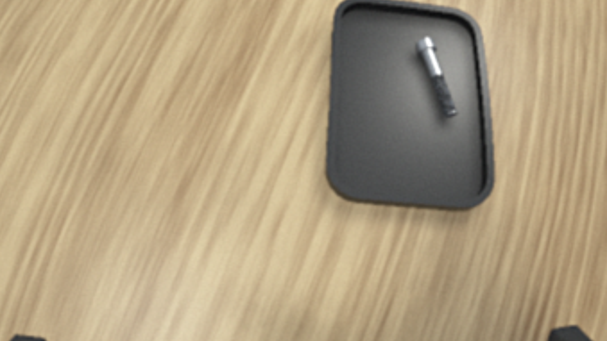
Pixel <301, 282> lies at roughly 24.0cm from the camera.
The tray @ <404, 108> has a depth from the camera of 26.7cm.
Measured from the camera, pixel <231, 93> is 27.0cm away.
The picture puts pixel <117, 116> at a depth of 26.5cm.
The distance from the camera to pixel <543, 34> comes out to 29.1cm.
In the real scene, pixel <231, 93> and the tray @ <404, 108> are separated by 10.3cm, point to point.
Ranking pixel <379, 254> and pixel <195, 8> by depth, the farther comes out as pixel <195, 8>.
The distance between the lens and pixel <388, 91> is 26.9cm.
